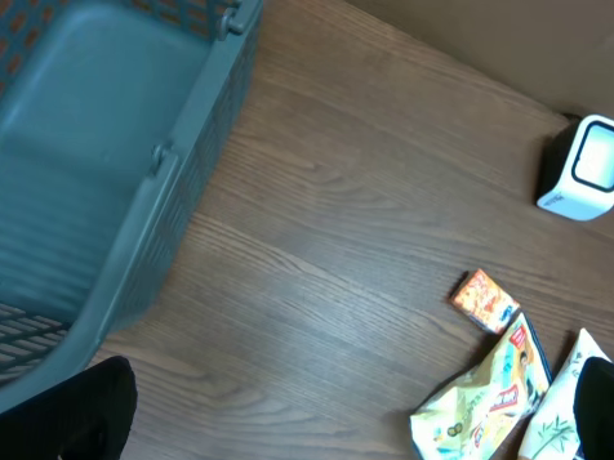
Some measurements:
In the gripper's frame, the wipes packet near (x=467, y=418) sits relative to its pointing line, up or down, at 326 mm down.
The axial distance from the jaws to the wipes packet near (x=467, y=418) is 264 mm.
Laterally, the wipes packet near (x=467, y=418) lies away from the gripper tips by 136 mm right.
